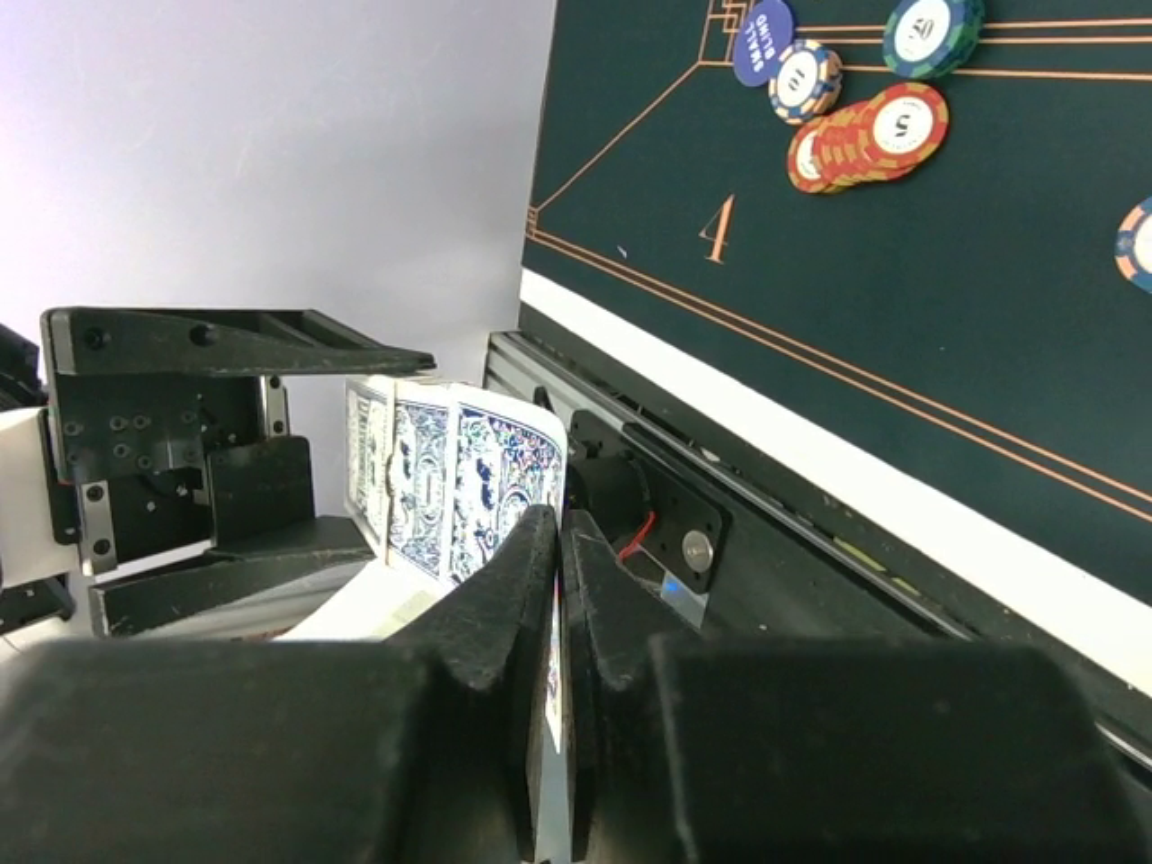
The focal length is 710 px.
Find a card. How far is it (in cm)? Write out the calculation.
Position in the image: (422, 472)
Edge pixels: (415, 566), (427, 383)
Span in the image = √((427 − 415)² + (566 − 383)²) = 183 px
Physical span ≈ 6.0 cm
Depth = focal length × physical span ÷ span in the image = 710 × 6.0 ÷ 183 = 23.3 cm
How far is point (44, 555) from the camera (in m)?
0.249
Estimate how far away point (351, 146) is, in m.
0.632
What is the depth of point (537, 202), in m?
0.680
